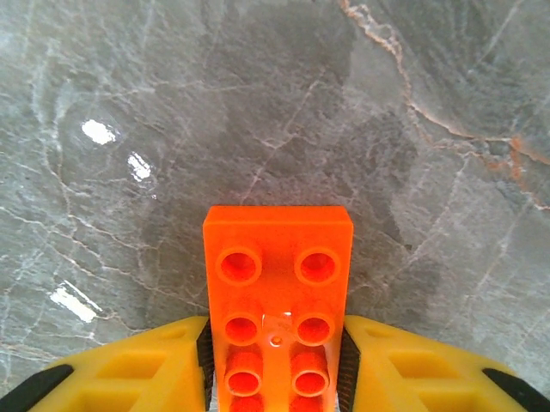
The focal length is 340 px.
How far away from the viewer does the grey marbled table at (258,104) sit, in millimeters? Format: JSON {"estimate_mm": 70}
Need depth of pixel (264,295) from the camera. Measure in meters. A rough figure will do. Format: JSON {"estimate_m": 0.08}
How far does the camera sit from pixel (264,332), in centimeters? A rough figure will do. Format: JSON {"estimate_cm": 8}
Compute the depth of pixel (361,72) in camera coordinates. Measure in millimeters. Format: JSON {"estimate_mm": 68}
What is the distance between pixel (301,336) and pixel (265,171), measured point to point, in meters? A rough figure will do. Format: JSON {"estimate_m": 0.04}
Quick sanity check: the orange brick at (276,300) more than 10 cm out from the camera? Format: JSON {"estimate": false}
